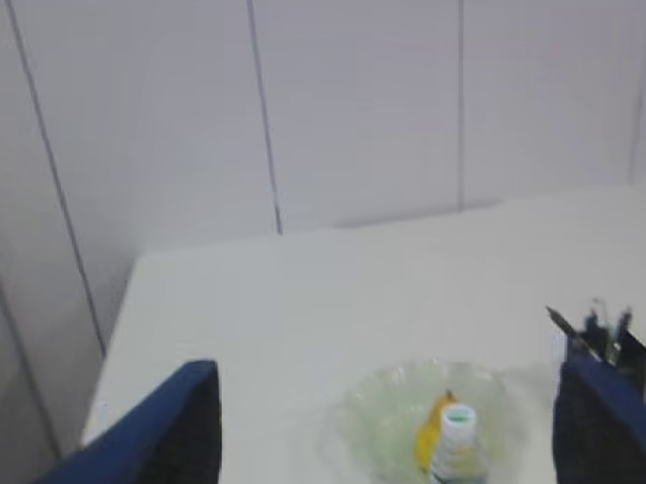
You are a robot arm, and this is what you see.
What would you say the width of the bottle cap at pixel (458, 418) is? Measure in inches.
around 1.2 in
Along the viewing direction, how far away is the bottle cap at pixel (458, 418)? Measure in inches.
around 24.3 in
